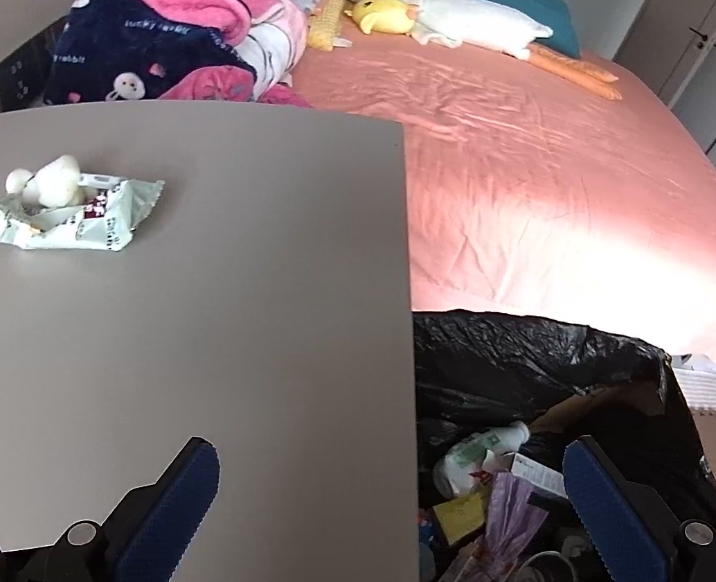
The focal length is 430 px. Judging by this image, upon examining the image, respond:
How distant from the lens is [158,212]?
258mm

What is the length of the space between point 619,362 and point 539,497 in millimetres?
190

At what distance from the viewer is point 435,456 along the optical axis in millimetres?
455

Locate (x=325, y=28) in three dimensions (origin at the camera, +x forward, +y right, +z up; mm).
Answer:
(1081, -110, 769)

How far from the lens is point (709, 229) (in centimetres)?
94.7

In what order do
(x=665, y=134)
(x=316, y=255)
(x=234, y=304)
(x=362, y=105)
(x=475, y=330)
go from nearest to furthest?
1. (x=234, y=304)
2. (x=316, y=255)
3. (x=475, y=330)
4. (x=362, y=105)
5. (x=665, y=134)

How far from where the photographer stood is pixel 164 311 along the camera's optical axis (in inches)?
8.60

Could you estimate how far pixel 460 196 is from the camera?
0.802 meters

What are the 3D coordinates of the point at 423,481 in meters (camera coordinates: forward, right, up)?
(0.440, 0.071, -0.213)

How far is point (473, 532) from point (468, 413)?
0.449 feet

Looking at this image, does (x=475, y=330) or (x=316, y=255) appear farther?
(x=475, y=330)

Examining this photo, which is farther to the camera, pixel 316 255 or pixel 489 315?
pixel 489 315

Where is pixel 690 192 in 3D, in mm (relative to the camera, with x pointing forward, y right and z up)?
(1041, 1050, 351)

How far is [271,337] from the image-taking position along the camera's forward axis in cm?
22.1

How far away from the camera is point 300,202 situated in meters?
0.282

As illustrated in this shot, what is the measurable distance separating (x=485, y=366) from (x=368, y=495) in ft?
0.765

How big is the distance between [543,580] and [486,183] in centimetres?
71.1

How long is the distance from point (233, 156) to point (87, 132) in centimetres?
15.0

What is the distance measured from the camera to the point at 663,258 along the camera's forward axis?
85.8 centimetres

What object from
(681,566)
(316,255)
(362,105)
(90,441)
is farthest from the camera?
(362,105)

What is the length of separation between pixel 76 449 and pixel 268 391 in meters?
0.106

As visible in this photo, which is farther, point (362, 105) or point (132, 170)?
point (362, 105)

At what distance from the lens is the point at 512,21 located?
4.022 ft
